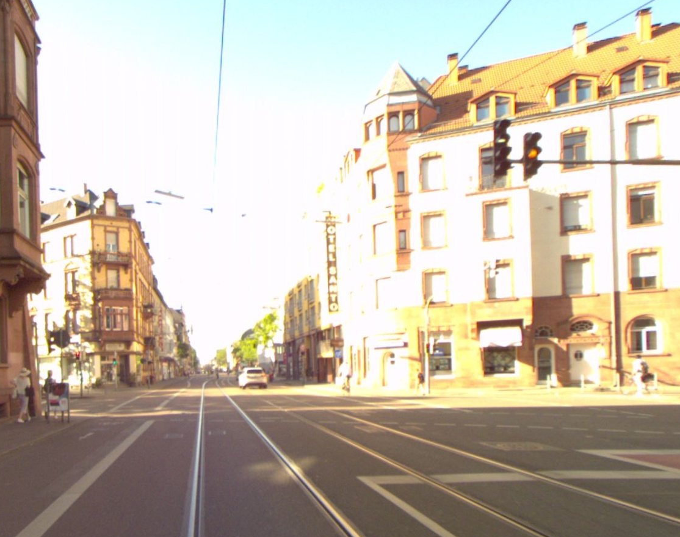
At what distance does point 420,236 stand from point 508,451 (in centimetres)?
2699

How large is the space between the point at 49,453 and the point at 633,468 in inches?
411

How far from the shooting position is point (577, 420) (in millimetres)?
17390

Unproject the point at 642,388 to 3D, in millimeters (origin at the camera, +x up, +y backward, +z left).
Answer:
(-5613, -28252, -12919)

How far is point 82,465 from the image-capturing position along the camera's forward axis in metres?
8.74

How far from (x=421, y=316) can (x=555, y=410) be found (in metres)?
16.2

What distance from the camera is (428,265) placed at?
37.1m

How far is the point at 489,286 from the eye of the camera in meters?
35.6

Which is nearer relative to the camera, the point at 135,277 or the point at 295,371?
the point at 135,277

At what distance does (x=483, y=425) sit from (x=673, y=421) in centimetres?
563

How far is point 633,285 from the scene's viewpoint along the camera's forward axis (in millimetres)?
35222

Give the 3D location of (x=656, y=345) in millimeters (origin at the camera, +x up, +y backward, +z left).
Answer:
(-4558, -35200, -16503)

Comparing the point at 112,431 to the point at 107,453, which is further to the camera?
the point at 112,431

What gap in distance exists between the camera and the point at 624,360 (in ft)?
113

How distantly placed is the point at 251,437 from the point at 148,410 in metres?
10.5

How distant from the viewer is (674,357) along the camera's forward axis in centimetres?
3427

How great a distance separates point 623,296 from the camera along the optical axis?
115ft

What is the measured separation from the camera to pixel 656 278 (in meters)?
35.7

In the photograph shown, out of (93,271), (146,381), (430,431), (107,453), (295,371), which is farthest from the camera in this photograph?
(295,371)

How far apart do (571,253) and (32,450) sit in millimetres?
31983

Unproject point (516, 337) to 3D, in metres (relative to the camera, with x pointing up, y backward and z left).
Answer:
(-4.15, -34.63, -9.42)

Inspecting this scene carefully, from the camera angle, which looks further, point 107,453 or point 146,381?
point 146,381

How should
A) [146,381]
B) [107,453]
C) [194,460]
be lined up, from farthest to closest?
[146,381] > [107,453] > [194,460]
